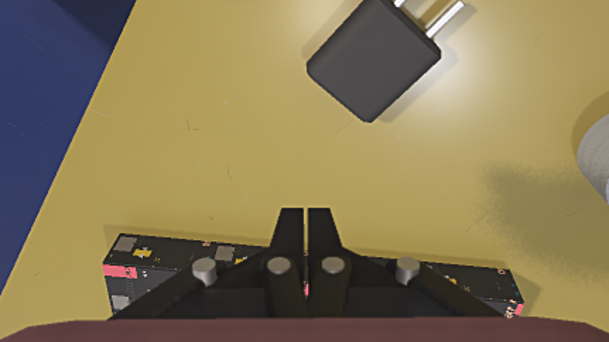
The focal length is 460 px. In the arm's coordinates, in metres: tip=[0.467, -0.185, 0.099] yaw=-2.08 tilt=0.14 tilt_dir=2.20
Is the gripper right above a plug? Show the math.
Plug: pixel (377, 52)
Where the gripper would land: (318, 75)
Error right in the image ≈ 0.026 m
Error up in the image ≈ 0.015 m
Image right, in the arm's axes = (cos(yaw), sin(yaw)) = (cos(-2.08), sin(-2.08)) = (-0.487, -0.873)
Image up, in the arm's axes = (-sin(yaw), cos(yaw)) = (0.873, -0.487)
Move = error right * image right + error up * image up = 0.026 * (-0.487, -0.873) + 0.015 * (0.873, -0.487) = (0.000, -0.030) m
New position = tip + move = (0.467, -0.185) + (0.000, -0.030) = (0.467, -0.215) m
Length of the move = sqrt(0.000^2 + (-0.030)^2) = 0.030 m
Lined up (within 0.02 m)? 0.030 >= 0.02, so no
